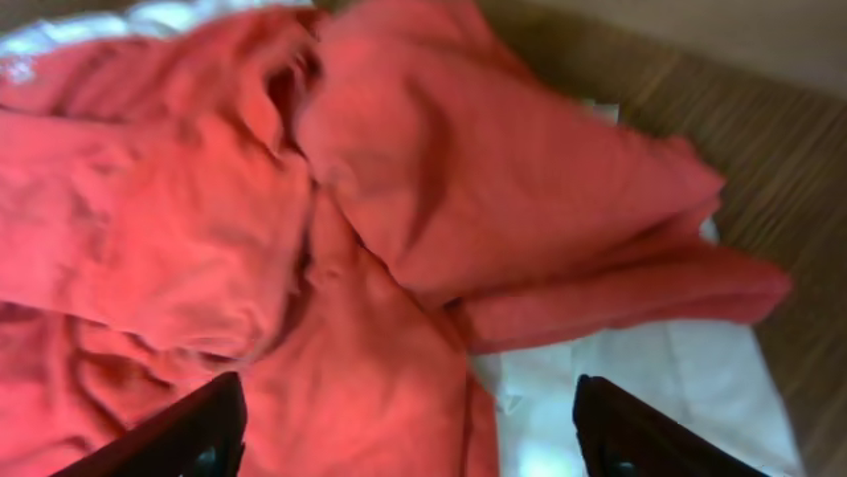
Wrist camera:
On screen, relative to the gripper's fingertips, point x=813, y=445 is lower.
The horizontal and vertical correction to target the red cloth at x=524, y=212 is 1.2 inches right and 1.0 inches up.
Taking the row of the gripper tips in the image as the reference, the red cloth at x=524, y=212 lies above it.
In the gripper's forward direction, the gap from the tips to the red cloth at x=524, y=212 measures 1.8 inches.
